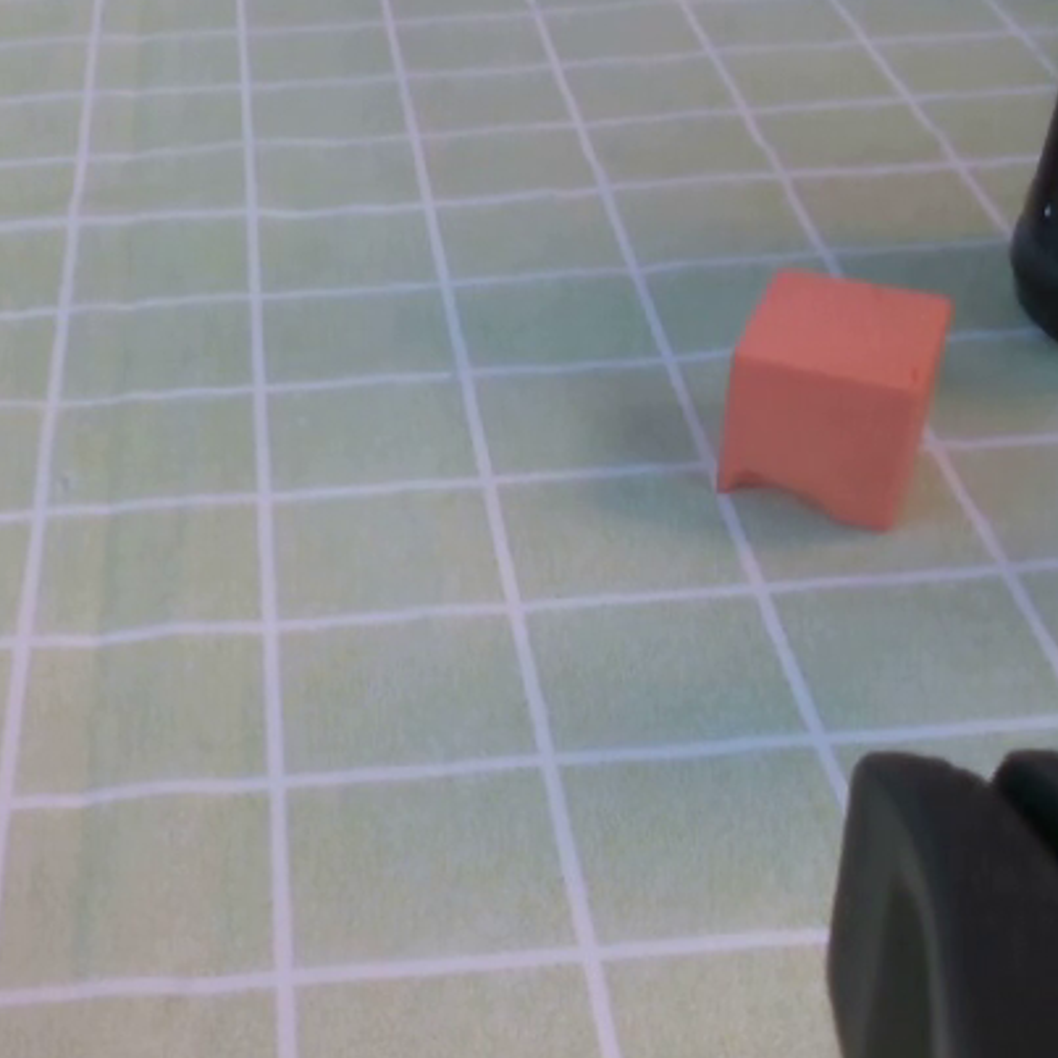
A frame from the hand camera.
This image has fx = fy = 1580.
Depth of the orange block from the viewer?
Around 30.5cm

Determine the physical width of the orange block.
Around 3.7cm

